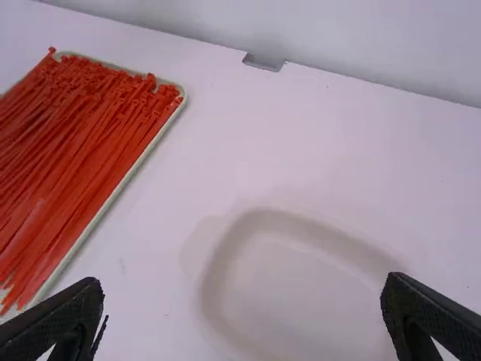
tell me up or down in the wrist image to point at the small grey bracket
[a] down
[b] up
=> b
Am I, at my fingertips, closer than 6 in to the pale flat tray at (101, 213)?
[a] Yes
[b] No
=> b
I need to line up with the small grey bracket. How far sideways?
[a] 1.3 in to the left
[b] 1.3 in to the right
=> b
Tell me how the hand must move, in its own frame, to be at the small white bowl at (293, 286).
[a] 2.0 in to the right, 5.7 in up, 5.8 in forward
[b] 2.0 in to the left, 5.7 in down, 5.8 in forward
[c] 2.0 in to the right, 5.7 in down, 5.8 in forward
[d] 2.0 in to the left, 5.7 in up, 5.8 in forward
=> c
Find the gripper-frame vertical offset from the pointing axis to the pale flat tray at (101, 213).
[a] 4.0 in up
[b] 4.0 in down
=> b
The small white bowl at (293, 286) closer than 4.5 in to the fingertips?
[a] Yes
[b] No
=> b
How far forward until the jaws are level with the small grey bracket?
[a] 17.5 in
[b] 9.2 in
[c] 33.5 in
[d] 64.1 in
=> a
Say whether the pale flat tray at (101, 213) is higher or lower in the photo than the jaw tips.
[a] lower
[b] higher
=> b
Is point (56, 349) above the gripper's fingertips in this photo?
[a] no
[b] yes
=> a
